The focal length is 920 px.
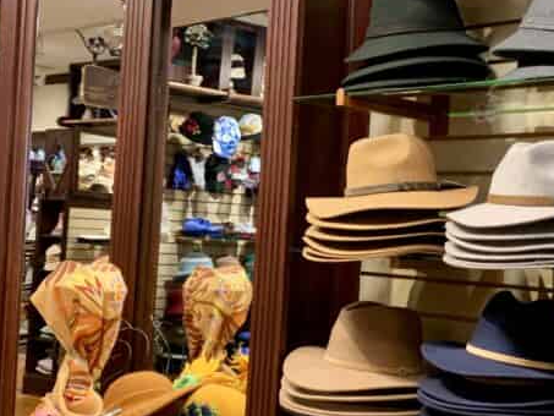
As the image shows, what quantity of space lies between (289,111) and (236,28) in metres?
0.61

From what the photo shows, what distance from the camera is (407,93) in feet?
6.90

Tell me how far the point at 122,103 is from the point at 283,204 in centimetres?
103

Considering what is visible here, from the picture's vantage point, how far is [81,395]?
2602 mm

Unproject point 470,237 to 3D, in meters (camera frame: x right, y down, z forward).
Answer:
(0.38, 0.06, 1.79)

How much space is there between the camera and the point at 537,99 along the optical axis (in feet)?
6.82

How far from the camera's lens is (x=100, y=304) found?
2.61 metres

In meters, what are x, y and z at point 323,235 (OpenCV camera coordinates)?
(0.10, 0.06, 2.07)

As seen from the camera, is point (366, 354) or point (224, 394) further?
point (224, 394)

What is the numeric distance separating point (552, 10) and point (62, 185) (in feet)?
6.42

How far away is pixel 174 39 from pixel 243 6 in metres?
0.38

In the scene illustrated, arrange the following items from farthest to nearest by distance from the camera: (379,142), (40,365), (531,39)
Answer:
(40,365)
(379,142)
(531,39)

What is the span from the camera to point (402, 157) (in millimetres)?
2030

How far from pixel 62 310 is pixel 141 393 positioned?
312 mm

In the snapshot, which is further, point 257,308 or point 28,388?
point 28,388

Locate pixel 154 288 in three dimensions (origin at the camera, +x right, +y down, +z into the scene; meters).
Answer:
(-0.38, 0.26, 3.00)

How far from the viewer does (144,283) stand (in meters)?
3.01

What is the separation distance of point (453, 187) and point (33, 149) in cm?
173

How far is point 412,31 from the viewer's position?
2.03m

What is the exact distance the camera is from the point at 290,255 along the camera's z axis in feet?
7.35

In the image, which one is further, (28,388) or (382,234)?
(28,388)

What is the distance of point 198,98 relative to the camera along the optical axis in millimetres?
2911

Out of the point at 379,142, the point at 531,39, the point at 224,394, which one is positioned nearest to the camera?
the point at 531,39
